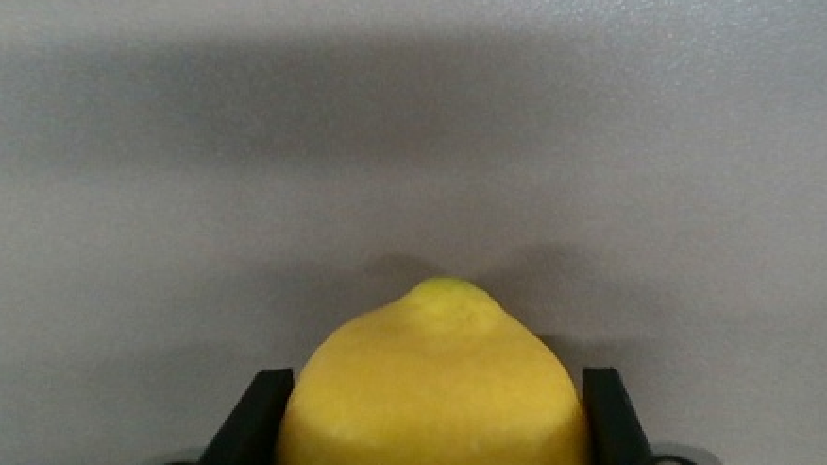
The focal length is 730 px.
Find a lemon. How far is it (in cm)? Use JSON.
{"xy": [433, 450], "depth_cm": 11.9}
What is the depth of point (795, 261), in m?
0.165
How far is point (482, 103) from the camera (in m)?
0.161
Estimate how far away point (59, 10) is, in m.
0.159
